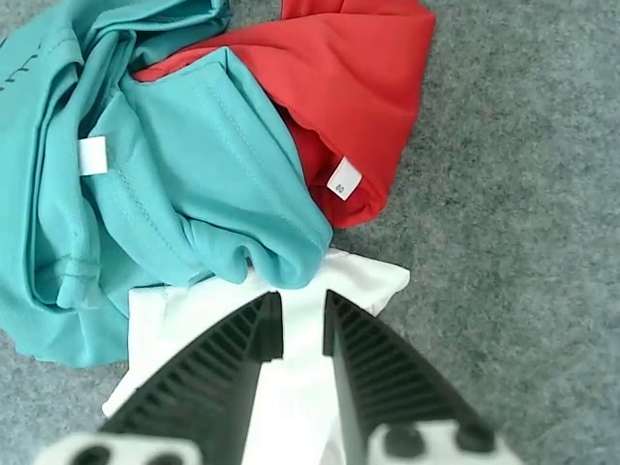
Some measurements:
Input: The spot at pixel x=459, y=21 is less than 50 cm from camera, true? Answer yes or no.
Output: Yes
Input: Kindly provide the distance between the spot at pixel x=459, y=21 and the spot at pixel x=604, y=251. [cm] Digits only.
Output: 13.4
Input: What's the distance from my viewpoint to the spot at pixel x=539, y=235 in cm? Digits only.
Output: 22.1
Input: What distance separates the spot at pixel x=604, y=251 from the camera in cm? Digits only.
Output: 22.3
